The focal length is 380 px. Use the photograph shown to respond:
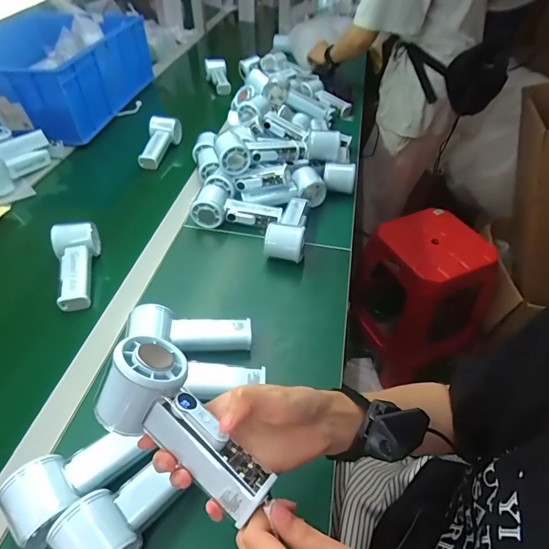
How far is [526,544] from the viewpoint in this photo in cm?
25.0

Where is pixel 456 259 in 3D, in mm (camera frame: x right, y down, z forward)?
(509, -42, 1062)

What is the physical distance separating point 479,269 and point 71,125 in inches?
42.30

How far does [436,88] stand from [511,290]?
1.979 ft

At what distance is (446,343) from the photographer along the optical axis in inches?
47.19

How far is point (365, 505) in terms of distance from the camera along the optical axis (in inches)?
20.26

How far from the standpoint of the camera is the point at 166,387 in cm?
27.7

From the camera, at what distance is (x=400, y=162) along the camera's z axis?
4.039ft

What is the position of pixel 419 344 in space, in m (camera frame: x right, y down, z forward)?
(0.464, 0.225, 1.217)

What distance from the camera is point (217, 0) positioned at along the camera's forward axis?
1998 millimetres

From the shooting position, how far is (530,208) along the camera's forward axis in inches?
50.74

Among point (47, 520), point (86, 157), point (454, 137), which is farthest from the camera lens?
point (454, 137)

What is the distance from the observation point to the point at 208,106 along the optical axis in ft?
4.187

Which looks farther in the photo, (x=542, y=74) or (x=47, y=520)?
(x=542, y=74)

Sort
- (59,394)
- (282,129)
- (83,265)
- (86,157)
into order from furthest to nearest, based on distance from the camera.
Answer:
(86,157), (282,129), (83,265), (59,394)

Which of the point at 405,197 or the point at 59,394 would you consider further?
the point at 405,197

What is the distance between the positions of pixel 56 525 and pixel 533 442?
0.383 meters

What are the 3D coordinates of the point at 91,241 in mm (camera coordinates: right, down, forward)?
(-288, -52, 597)

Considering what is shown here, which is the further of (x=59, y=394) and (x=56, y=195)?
(x=56, y=195)

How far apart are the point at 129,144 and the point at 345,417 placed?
40.01 inches

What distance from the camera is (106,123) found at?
978 mm

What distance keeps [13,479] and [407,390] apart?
1.295ft

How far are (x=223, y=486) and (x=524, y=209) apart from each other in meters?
1.423
